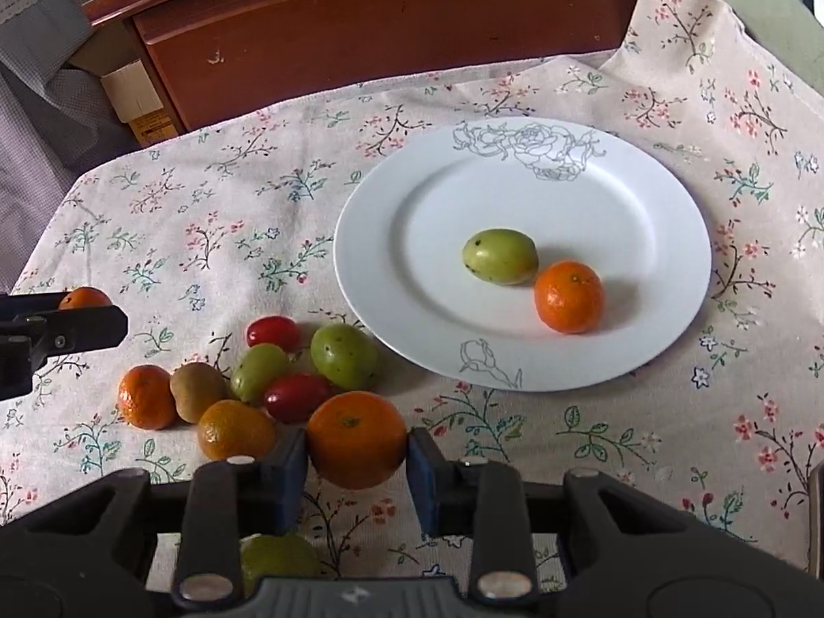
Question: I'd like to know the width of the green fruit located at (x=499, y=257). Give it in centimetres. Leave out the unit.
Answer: 3.7

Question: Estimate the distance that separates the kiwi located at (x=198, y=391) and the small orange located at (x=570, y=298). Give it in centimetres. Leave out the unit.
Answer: 17.2

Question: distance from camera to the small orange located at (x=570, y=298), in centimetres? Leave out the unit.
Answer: 20.1

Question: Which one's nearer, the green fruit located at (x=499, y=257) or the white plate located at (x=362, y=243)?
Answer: green fruit

